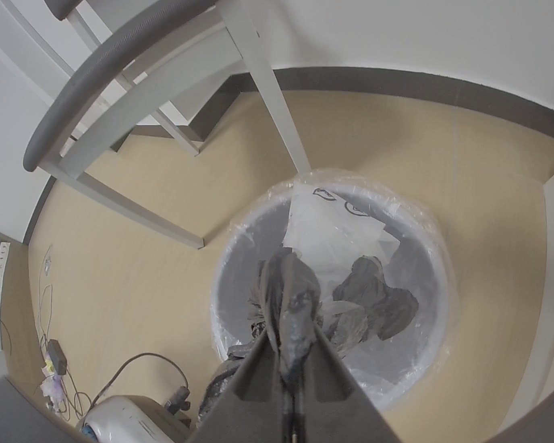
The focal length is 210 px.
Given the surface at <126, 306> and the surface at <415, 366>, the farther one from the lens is the surface at <126, 306>.
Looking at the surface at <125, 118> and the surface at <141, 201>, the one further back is the surface at <141, 201>.
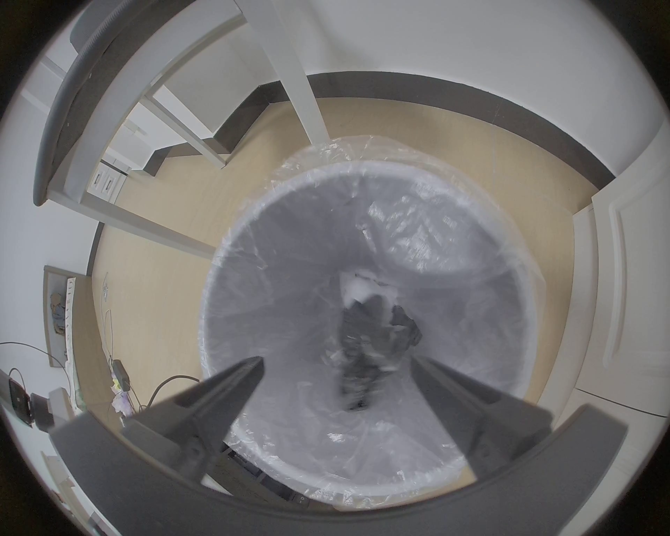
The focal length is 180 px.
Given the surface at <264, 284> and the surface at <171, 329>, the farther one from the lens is the surface at <171, 329>.
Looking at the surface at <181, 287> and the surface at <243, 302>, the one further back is the surface at <181, 287>.
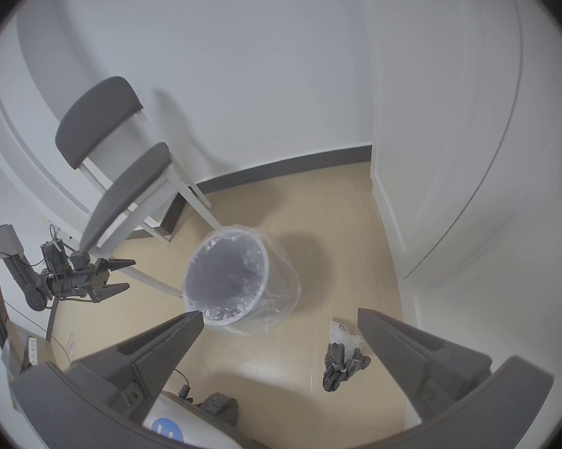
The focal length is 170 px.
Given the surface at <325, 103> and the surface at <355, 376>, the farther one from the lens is the surface at <325, 103>.
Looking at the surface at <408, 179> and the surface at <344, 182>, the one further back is the surface at <344, 182>.
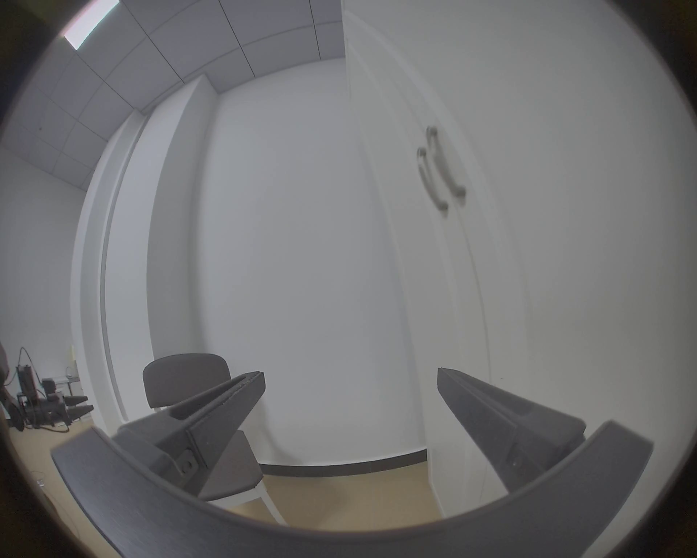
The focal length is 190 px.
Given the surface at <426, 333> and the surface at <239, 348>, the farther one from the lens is the surface at <239, 348>.
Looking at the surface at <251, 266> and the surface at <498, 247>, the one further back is the surface at <251, 266>.
